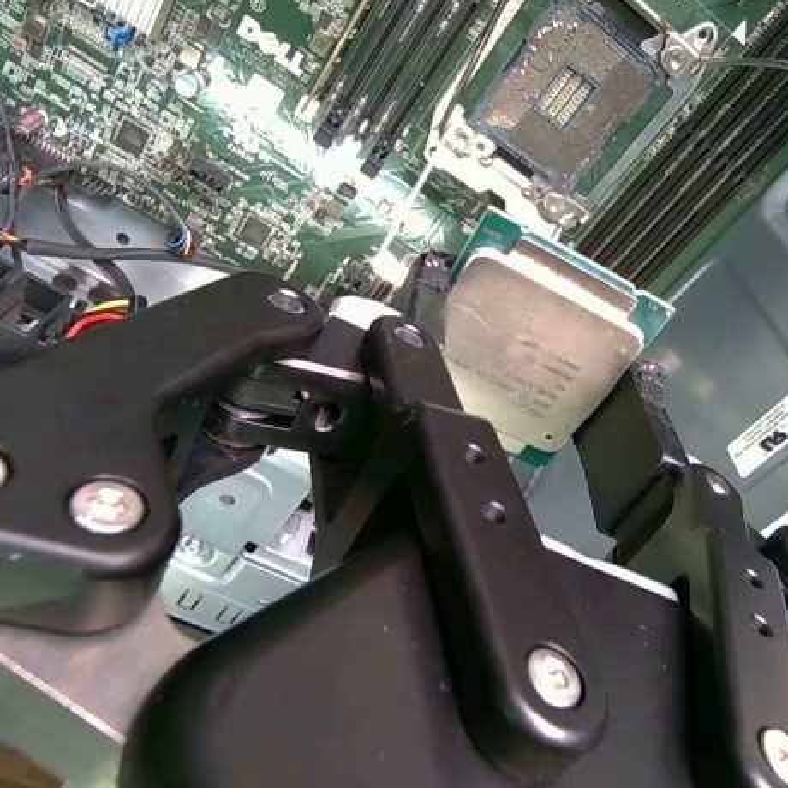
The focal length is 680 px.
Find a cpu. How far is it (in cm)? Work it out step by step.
Pixel: (540, 352)
Endpoints: (447, 296), (609, 390)
Span in the image = sqrt((609 - 447)**2 + (390 - 296)**2) = 187 px
Actual span ~ 4.2 cm
Distance from the camera = focal length * actual span / span in the image = 680 * 4.2 / 187 = 15.3 cm
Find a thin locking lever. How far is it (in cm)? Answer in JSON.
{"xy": [771, 62], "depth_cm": 25.0}
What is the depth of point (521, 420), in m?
0.157
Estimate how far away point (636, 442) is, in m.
0.137
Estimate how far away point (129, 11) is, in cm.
23.9
